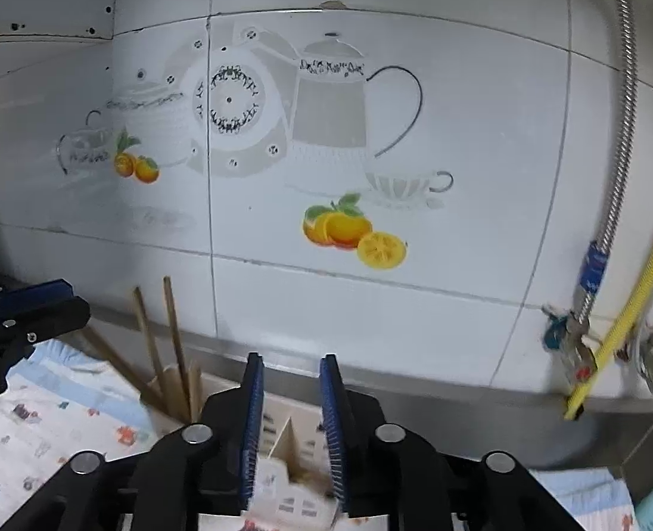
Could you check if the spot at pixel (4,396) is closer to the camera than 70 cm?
Yes
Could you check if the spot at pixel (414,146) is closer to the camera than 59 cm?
Yes
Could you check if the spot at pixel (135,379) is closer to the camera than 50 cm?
Yes
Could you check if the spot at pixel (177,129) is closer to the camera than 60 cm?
Yes
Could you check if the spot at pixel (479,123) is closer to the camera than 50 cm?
Yes
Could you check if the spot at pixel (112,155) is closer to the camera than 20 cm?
No
